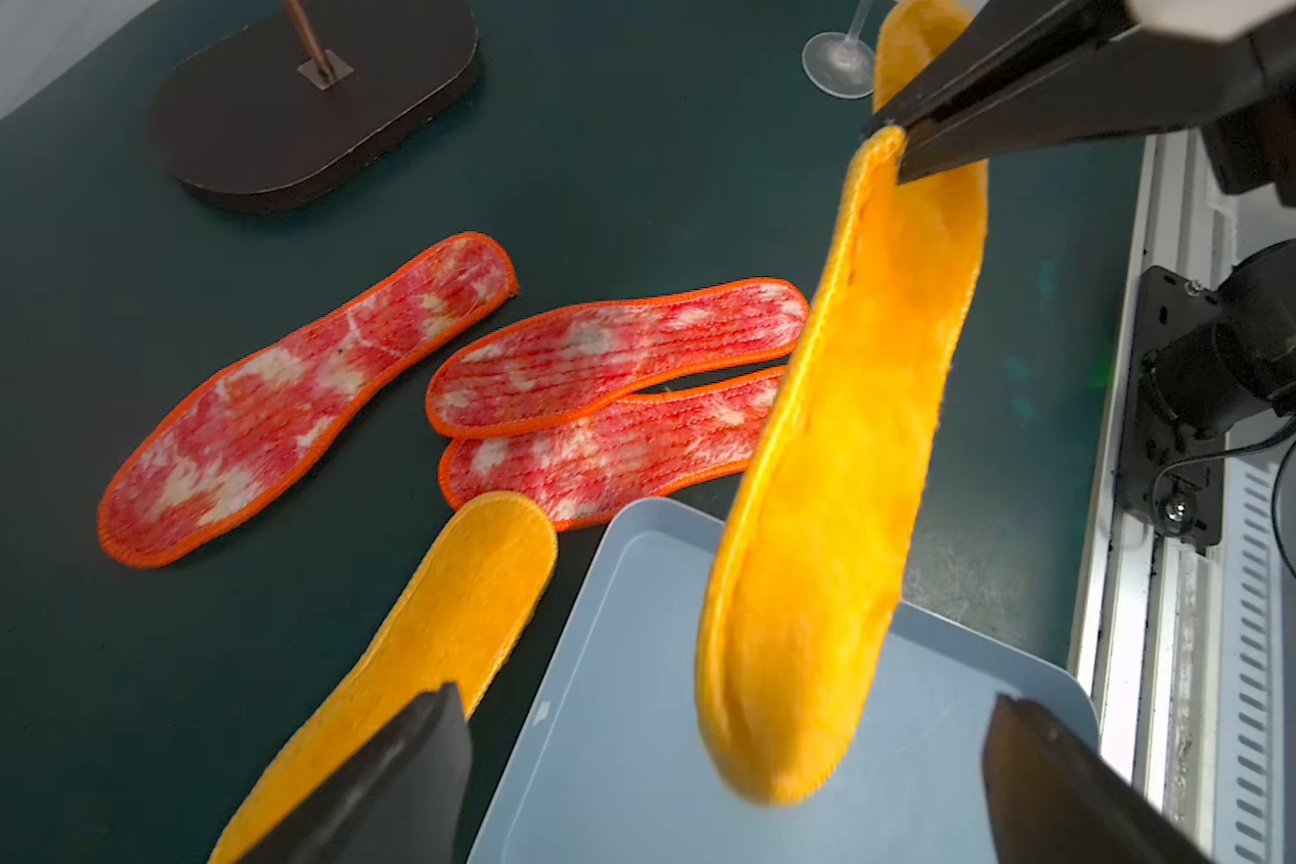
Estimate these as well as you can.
In this image, is the red-and-white insole seen at (263, 418) narrower than 0.1 m? -> yes
Ignore everything else; how wide is the red insole seen at (543, 371)? Roughly is fine. -> approx. 0.06 m
Length of the red insole seen at (543, 371) (longest side)? Roughly is fine. -> approx. 0.24 m
How far away does the crosswise yellow insole seen at (804, 585) sit from the point where this was shot? Roughly is fine. -> approx. 0.14 m
